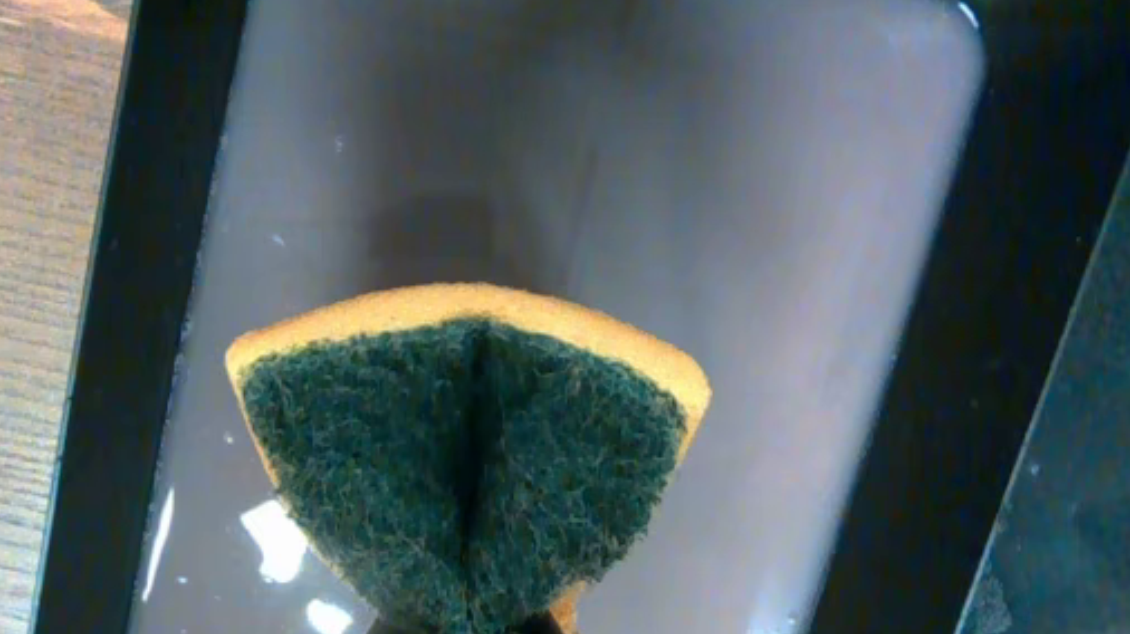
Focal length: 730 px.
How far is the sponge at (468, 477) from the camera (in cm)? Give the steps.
True span ≈ 4.8 cm
Edge pixels: (330, 565), (671, 349)
Span in the image = √((671 − 330)² + (565 − 349)²) = 404 px
Distance = focal length × true span ÷ span in the image = 730 × 4.8 ÷ 404 = 8.7 cm
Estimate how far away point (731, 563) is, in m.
0.190
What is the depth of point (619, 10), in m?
0.168
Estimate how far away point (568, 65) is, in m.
0.169
